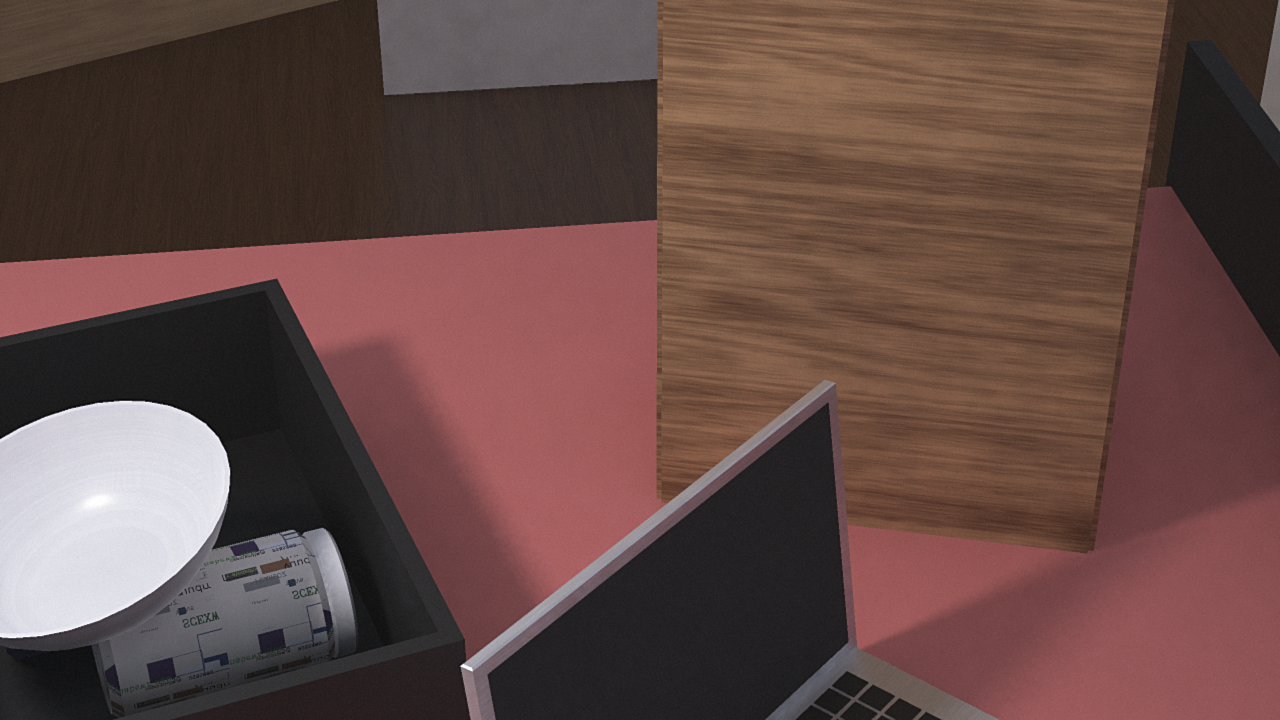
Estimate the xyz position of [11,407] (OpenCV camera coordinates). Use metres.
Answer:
(-0.420, 0.032, 1.478)

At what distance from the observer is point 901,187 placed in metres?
1.333

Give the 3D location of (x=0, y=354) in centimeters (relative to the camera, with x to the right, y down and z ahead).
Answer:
(-42.0, -0.4, 145.3)

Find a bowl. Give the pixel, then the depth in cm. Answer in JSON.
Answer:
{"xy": [103, 520], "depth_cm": 133.2}

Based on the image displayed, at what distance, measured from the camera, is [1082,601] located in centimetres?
142.1

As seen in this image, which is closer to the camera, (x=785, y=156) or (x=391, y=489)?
(x=785, y=156)

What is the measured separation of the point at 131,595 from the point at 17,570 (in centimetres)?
8.0

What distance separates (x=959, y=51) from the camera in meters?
1.276

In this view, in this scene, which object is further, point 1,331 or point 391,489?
point 1,331

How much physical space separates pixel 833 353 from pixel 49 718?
1.749ft

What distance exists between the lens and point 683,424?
146.6 centimetres

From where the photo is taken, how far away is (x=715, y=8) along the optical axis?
4.235ft

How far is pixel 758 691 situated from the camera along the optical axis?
1.290 m

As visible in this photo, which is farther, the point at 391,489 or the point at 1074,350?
the point at 391,489

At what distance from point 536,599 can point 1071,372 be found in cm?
36.9

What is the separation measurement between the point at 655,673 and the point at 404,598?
6.78 inches

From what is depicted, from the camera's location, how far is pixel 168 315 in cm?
148.7

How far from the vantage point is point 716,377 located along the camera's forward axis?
1439 mm
